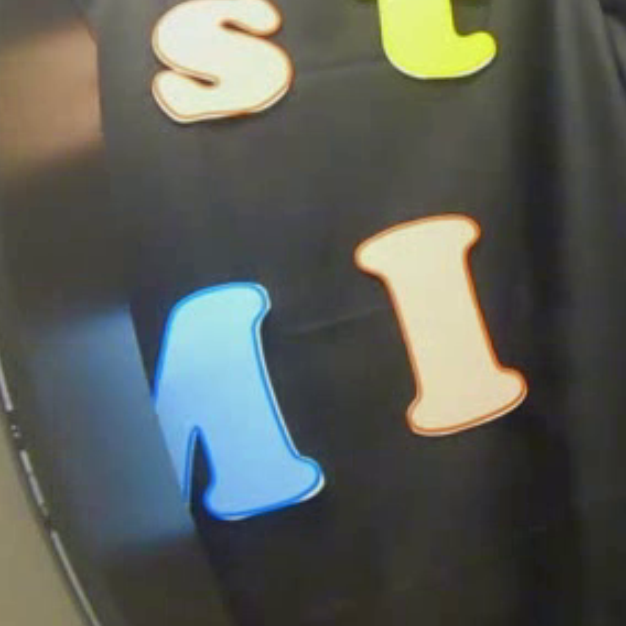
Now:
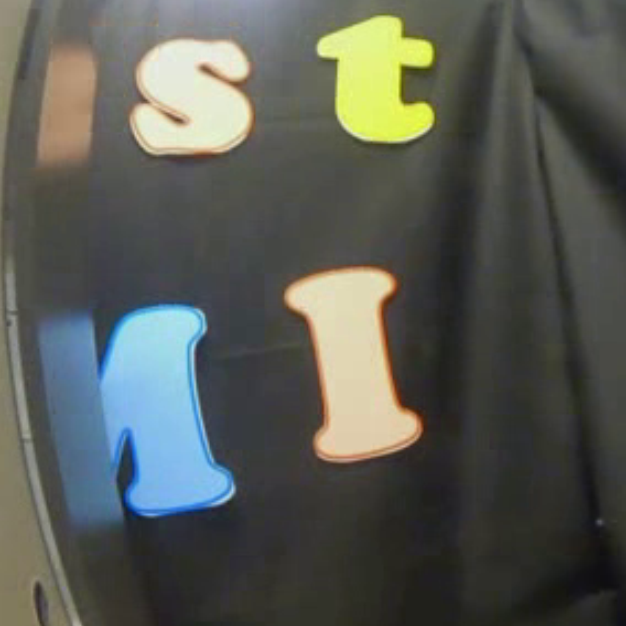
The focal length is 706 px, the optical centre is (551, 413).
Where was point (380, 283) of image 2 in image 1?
[462, 231]
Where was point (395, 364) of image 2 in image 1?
[489, 320]
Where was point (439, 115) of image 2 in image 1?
[502, 44]
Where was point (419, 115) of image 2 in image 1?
[480, 46]
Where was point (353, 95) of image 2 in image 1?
[402, 33]
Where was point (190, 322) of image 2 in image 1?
[252, 300]
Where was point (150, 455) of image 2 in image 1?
[224, 451]
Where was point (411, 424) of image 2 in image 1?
[514, 384]
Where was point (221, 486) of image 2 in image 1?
[308, 477]
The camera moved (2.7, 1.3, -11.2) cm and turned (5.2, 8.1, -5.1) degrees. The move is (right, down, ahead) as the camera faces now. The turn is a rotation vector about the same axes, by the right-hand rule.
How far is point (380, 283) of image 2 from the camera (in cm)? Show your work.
In image 1: (462, 231)
Lens distortion: too large to triangulate
Depth ≈ 102.9 cm
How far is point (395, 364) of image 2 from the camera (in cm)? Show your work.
In image 1: (489, 320)
Lens distortion: too large to triangulate
Depth ≈ 104.3 cm
